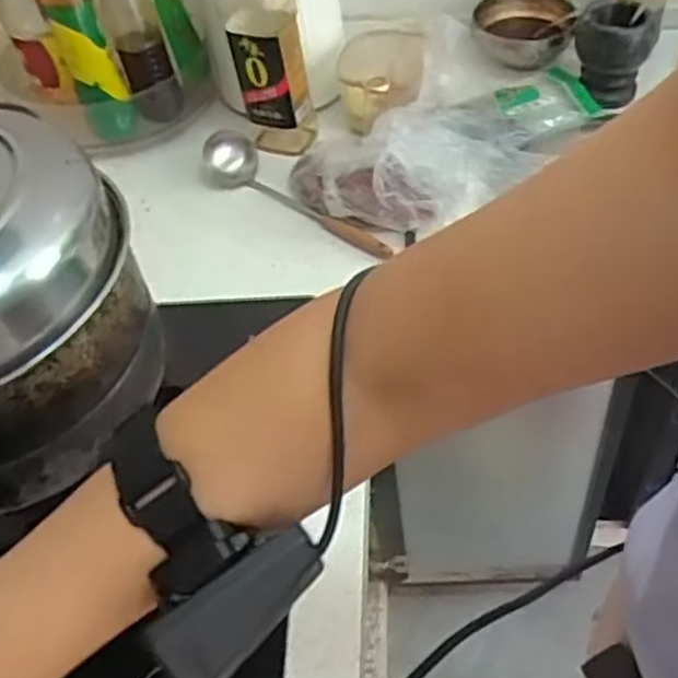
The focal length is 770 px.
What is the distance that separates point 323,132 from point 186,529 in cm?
86.6

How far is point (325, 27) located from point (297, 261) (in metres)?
0.349

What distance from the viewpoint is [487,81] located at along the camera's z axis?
997 millimetres

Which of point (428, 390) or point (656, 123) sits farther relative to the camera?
point (428, 390)

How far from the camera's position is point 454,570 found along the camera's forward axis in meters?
1.385

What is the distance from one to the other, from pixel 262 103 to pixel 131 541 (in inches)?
30.29

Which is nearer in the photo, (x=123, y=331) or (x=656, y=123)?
(x=656, y=123)

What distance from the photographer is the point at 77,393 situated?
2.001 feet

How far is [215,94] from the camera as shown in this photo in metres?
1.092

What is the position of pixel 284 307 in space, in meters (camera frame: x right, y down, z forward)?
(-0.060, -0.036, 0.878)

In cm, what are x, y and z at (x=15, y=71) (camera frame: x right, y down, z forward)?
(-43.4, -36.3, 107.1)

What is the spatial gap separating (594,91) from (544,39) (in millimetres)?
102

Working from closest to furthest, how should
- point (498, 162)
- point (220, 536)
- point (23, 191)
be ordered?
1. point (220, 536)
2. point (23, 191)
3. point (498, 162)

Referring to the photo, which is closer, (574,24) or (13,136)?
(13,136)

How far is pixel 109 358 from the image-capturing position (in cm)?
61.9

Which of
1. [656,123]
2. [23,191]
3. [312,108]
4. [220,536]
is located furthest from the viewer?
[312,108]

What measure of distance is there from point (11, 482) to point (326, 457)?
38.9cm

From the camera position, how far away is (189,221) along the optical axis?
1.001 m

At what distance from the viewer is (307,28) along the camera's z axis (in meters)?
1.037

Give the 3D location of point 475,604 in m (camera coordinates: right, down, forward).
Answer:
(0.253, 0.488, 1.419)

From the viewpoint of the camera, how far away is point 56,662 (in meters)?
0.323

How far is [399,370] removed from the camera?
308 millimetres

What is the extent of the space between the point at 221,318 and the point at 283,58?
332 mm
